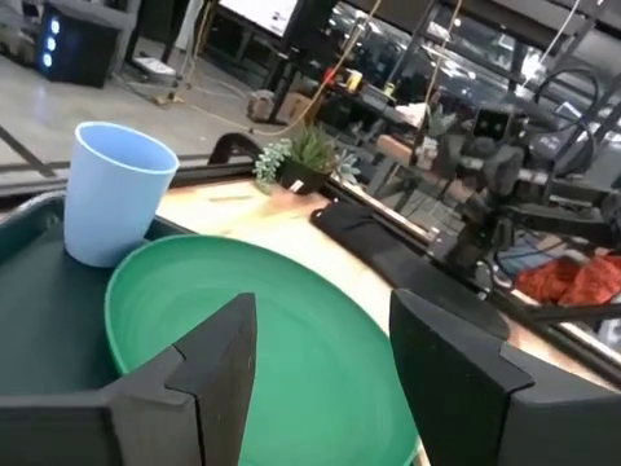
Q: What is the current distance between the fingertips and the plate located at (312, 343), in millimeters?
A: 285 millimeters
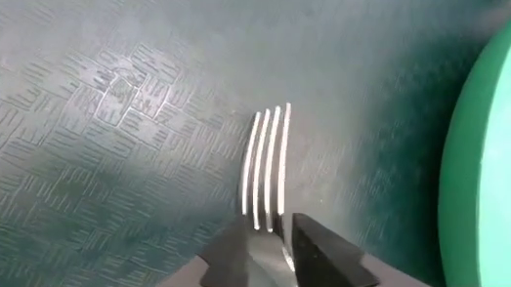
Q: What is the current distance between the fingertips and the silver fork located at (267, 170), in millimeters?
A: 26 millimeters
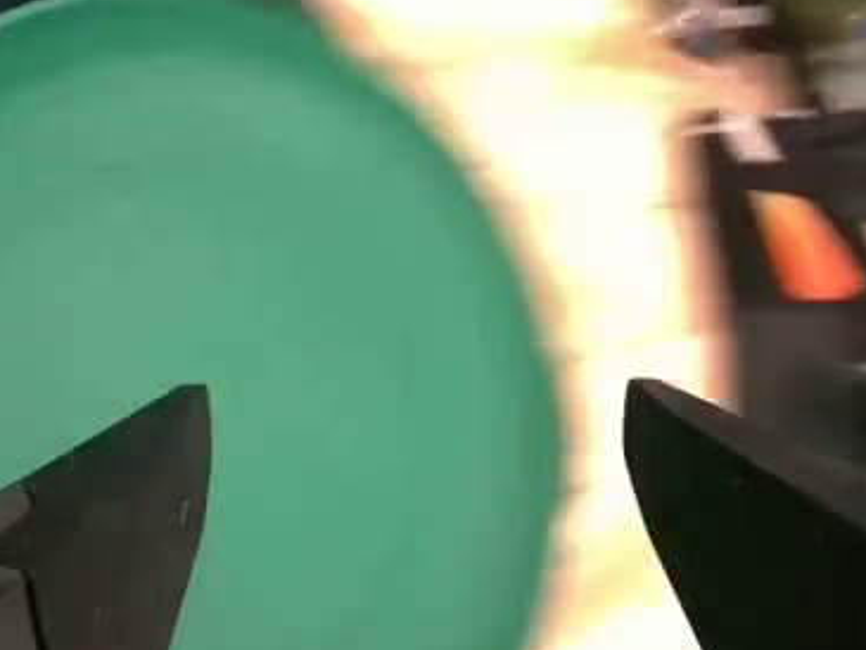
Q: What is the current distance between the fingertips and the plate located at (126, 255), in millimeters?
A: 143 millimeters
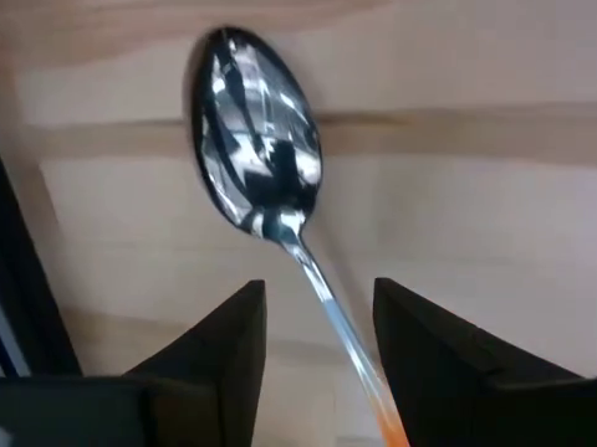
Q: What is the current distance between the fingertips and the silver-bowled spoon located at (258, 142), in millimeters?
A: 45 millimeters
